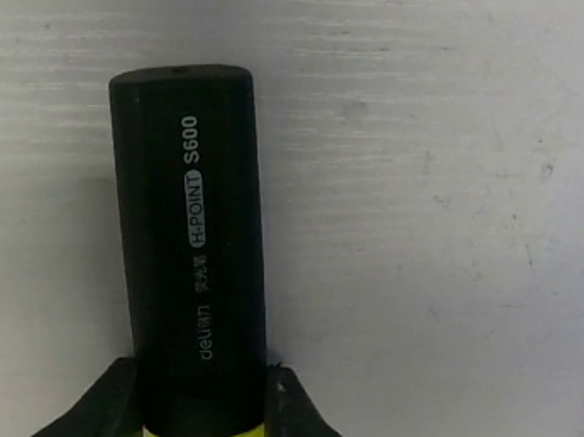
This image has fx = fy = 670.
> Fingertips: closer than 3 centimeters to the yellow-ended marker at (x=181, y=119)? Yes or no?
no
